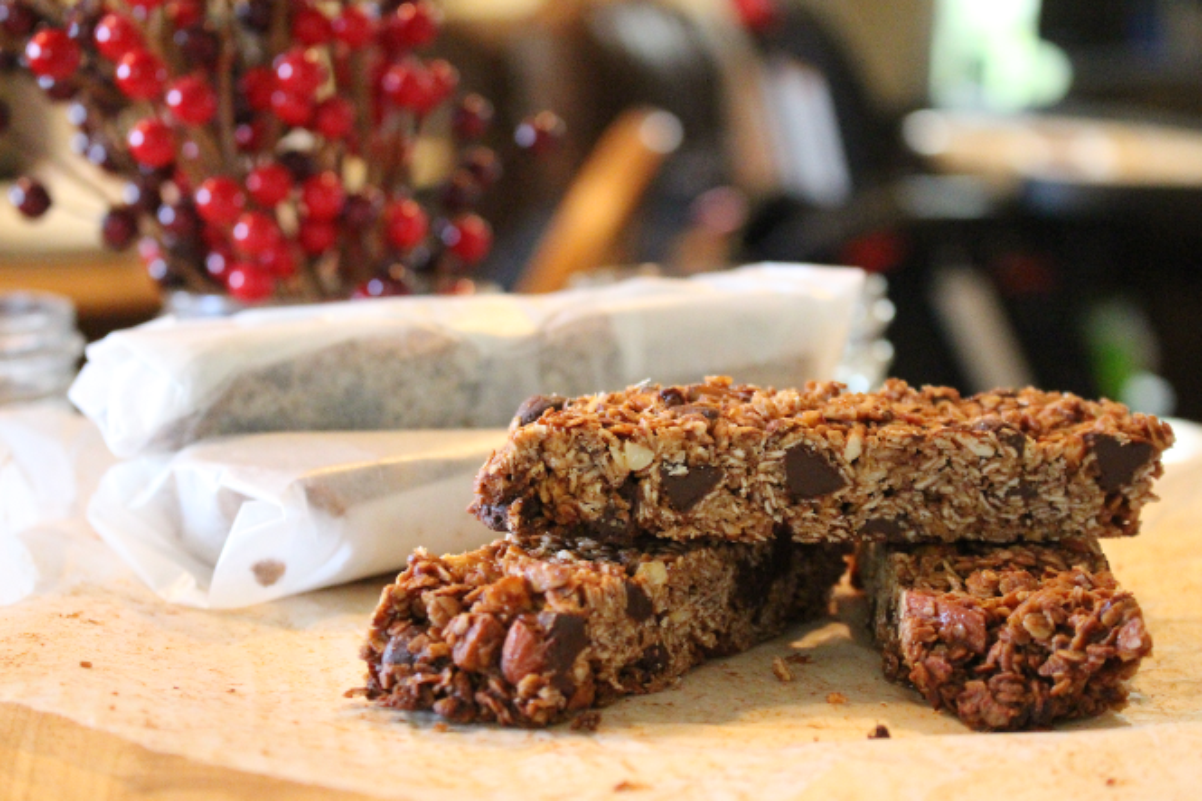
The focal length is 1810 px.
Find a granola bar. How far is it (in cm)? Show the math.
Location: (819, 465)
Edges: (478, 476), (1155, 465)
Size in pixels = √((1155 − 478)² + (476 − 465)²) = 677 px
Physical size ≈ 10.8 cm
Depth = focal length × physical size / size in pixels = 1810 × 10.8 / 677 = 28.9 cm
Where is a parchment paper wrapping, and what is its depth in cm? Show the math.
Location: (456, 353)
Edges: (71, 396), (852, 310)
Size in pixels = √((852 − 71)² + (396 − 310)²) = 786 px
Physical size ≈ 15.1 cm
Depth = focal length × physical size / size in pixels = 1810 × 15.1 / 786 = 34.8 cm
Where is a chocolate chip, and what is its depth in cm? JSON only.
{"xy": [1117, 460], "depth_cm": 29.1}
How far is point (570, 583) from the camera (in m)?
0.273
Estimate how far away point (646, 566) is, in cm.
28.3
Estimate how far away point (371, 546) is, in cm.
32.4
